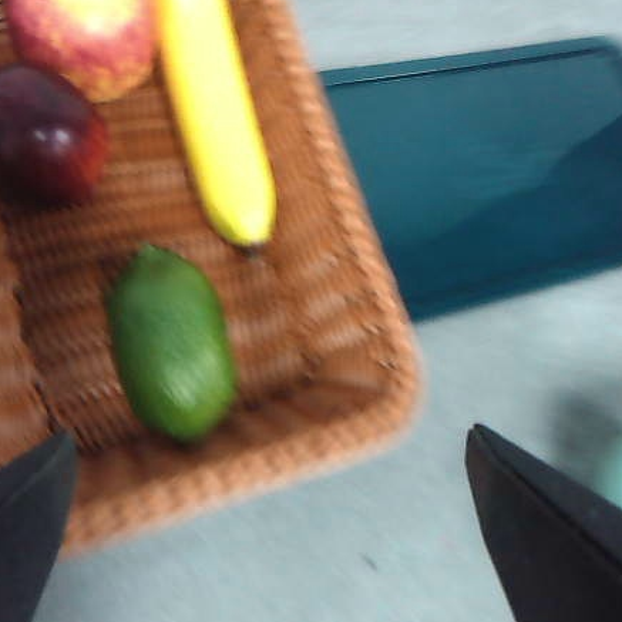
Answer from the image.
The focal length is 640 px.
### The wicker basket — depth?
284 mm

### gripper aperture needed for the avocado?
50 mm

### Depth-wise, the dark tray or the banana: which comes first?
The banana

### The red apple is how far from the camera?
285 mm

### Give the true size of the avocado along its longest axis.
87 mm

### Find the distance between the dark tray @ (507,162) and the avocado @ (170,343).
259 mm

